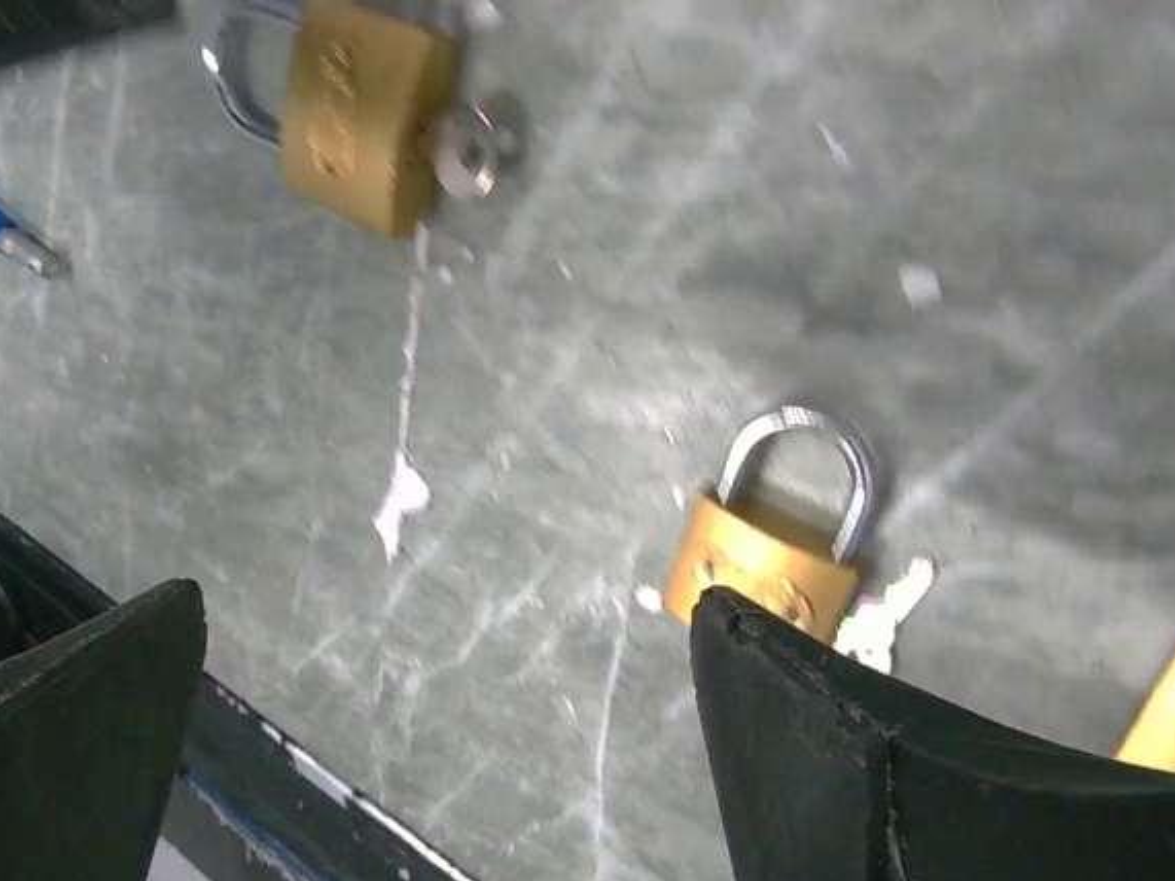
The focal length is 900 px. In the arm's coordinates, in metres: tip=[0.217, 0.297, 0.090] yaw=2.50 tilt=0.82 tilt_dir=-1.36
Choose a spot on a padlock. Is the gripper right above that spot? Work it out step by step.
Padlock: at (754, 554)
Going straight down, the gripper lands at: (675, 473)
Error right in the picture ≈ 0.025 m
Error up in the picture ≈ -0.010 m
Picture right, in the arm's axes = (cos(yaw), sin(yaw)) = (cos(2.50), sin(2.50)) = (-0.801, 0.598)
Picture up, in the arm's axes = (-sin(yaw), cos(yaw)) = (-0.598, -0.801)
Move = error right × picture right + error up × picture up = 0.025 × (-0.801, 0.598) + (-0.010) × (-0.598, -0.801) = (-0.014, 0.023) m
Goal = tip + move = (0.217, 0.297) + (-0.014, 0.023) = (0.203, 0.320) m
Length of the move = √((-0.014)² + 0.023²) = 0.027 m
Lined up (within 0.02 m)? 0.027 ≥ 0.02, so no
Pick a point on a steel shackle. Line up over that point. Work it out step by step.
Steel shackle: at (785, 420)
Going straight down, the gripper lands at: (675, 473)
Error right in the picture ≈ 0.025 m
Error up in the picture ≈ 0.017 m
Picture right, in the arm's axes = (cos(yaw), sin(yaw)) = (cos(2.50), sin(2.50)) = (-0.801, 0.598)
Picture up, in the arm's axes = (-sin(yaw), cos(yaw)) = (-0.598, -0.801)
Move = error right × picture right + error up × picture up = 0.025 × (-0.801, 0.598) + 0.017 × (-0.598, -0.801) = (-0.030, 0.001) m
Goal = tip + move = (0.217, 0.297) + (-0.030, 0.001) = (0.187, 0.298) m
Length of the move = √((-0.030)² + 0.001²) = 0.030 m
Lined up before moving (within 0.02 m)? 0.030 ≥ 0.02, so no
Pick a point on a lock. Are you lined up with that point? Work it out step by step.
Lock: at (373, 134)
Going straight down, the gripper lands at: (675, 473)
Error right in the picture ≈ -0.073 m
Error up in the picture ≈ 0.073 m
Picture right, in the arm's axes = (cos(yaw), sin(yaw)) = (cos(2.50), sin(2.50)) = (-0.801, 0.598)
Picture up, in the arm's axes = (-sin(yaw), cos(yaw)) = (-0.598, -0.801)
Move = error right × picture right + error up × picture up = -0.073 × (-0.801, 0.598) + 0.073 × (-0.598, -0.801) = (0.015, -0.102) m
Goal = tip + move = (0.217, 0.297) + (0.015, -0.102) = (0.232, 0.195) m
Length of the move = √(0.015² + (-0.102)²) = 0.103 m
Lined up (within 0.02 m)? 0.103 ≥ 0.02, so no
